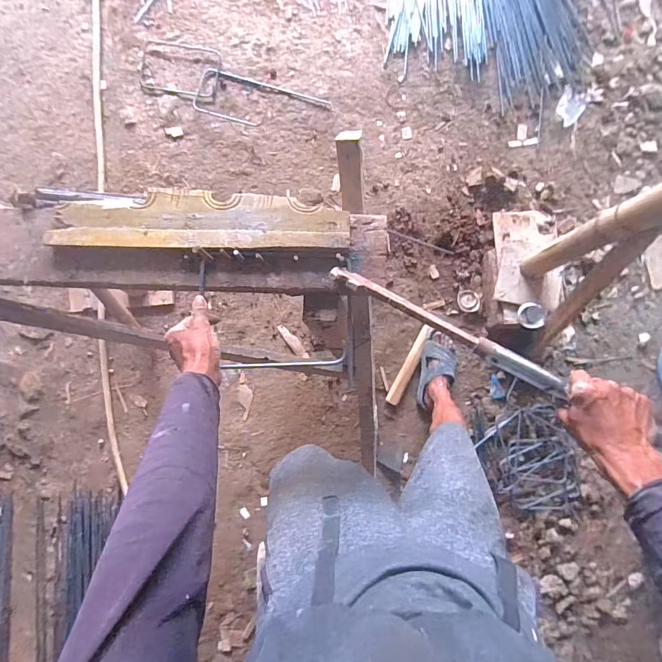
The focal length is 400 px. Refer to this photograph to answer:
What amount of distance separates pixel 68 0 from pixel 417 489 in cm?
195.0

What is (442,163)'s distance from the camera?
1423mm

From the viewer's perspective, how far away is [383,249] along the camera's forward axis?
601 mm

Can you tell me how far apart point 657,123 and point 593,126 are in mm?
256

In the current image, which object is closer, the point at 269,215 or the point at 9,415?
the point at 269,215

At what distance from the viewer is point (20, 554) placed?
157.6 cm

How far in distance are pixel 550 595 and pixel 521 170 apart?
153.0cm

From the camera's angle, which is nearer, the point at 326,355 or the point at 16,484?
the point at 326,355

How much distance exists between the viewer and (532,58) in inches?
57.24

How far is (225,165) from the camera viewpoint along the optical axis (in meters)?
1.400

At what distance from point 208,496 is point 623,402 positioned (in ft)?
1.540

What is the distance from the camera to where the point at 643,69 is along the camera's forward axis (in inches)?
58.97

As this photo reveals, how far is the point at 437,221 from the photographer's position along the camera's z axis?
1.397 meters

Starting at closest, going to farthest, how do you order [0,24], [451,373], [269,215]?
[269,215] < [451,373] < [0,24]

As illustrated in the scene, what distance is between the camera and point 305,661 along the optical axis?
302 mm

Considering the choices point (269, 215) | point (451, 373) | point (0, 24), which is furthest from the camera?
point (0, 24)

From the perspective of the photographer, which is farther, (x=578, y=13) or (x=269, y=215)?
(x=578, y=13)

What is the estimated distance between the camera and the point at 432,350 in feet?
4.417

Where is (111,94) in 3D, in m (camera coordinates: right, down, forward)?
(-0.781, -0.840, 1.410)

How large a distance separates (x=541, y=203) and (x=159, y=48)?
147.1 centimetres

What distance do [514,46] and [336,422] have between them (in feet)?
4.963

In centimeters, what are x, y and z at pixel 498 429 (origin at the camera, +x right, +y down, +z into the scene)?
(57.7, 33.9, 136.6)

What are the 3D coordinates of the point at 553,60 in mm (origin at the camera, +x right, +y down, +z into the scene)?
(817, -994, 1457)
